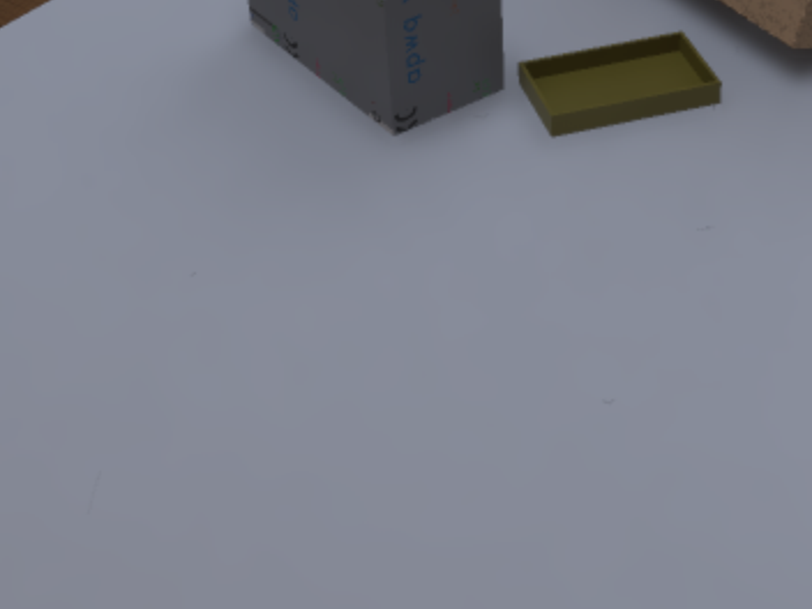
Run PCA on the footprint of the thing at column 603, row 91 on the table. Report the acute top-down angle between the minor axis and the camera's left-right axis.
78°
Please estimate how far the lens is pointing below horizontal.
39°
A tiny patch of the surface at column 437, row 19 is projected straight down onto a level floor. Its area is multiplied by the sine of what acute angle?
0°
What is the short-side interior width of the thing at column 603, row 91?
4 cm
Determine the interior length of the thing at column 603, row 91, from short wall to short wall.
7 cm
